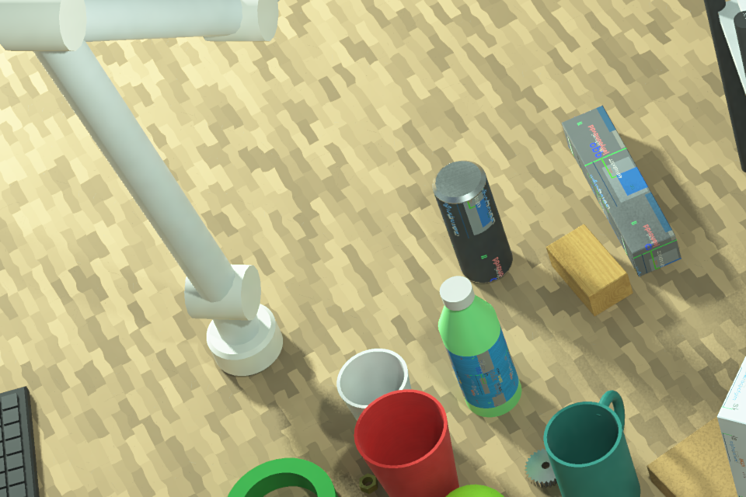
What is the distance between the camera and the can at pixel 472,221? Give it in feet. Tell me briefly.
Depth: 9 feet.
From this vantage point, how far off is the point at 8,466? Give it in feet. Tell me briefly.
Close to 9 feet.
So how far away from us is the point at 734,63 in this picture? Give it in feet. Tell me briefly.
The camera is 9 feet from the point at 734,63.
What depth does the camera see the bottle at pixel 477,350 at? Give it in feet. Tell me briefly.
Depth: 9 feet.
Find the depth of the cup at pixel 408,444. Give it in feet. Tell me briefly.
It's roughly 9 feet from the lens.
In this image, is the mug at pixel 591,450 over 20 feet away from the camera? Yes or no?
no
